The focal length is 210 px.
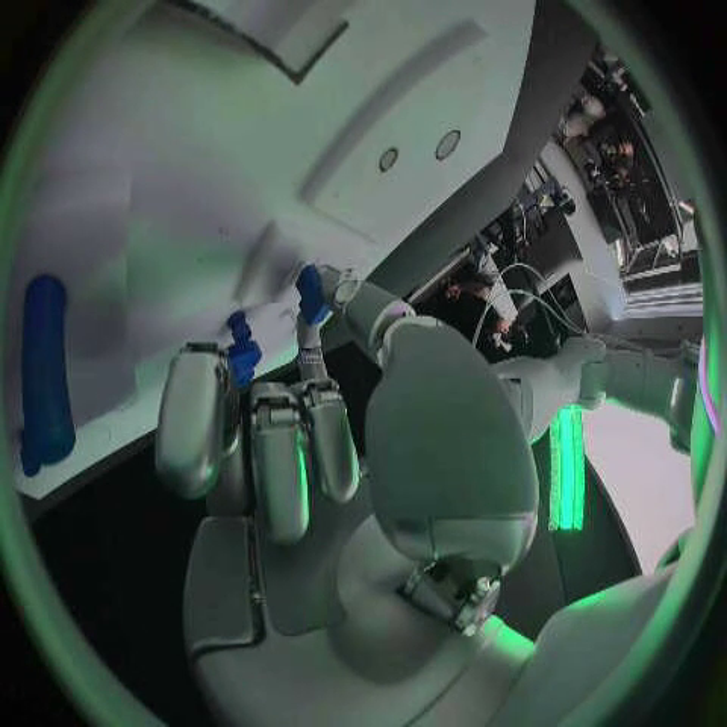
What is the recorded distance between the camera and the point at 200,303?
9.6 cm

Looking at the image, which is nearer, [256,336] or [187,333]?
[187,333]

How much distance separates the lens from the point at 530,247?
87.4cm

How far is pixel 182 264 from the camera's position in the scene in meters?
0.068

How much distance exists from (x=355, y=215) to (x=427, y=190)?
0.254 ft

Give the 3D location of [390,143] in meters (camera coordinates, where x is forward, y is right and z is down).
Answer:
(0.080, 0.016, -0.089)

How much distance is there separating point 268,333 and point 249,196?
5.47 inches

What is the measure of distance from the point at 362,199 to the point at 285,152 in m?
0.057

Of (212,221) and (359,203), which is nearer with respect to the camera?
(212,221)

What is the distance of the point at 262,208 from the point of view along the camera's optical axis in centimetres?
8.0

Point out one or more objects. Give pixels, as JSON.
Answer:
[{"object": "board", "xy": [152, 226]}]

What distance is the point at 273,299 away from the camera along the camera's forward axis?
13.8cm

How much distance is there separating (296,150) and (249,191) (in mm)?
24

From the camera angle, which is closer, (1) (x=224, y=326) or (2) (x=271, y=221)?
(2) (x=271, y=221)

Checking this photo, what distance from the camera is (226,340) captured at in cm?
14.5

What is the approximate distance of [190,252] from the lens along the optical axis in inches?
2.66

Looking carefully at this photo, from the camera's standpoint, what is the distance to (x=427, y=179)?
0.422 feet

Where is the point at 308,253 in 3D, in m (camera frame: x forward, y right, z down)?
(0.127, -0.034, -0.058)
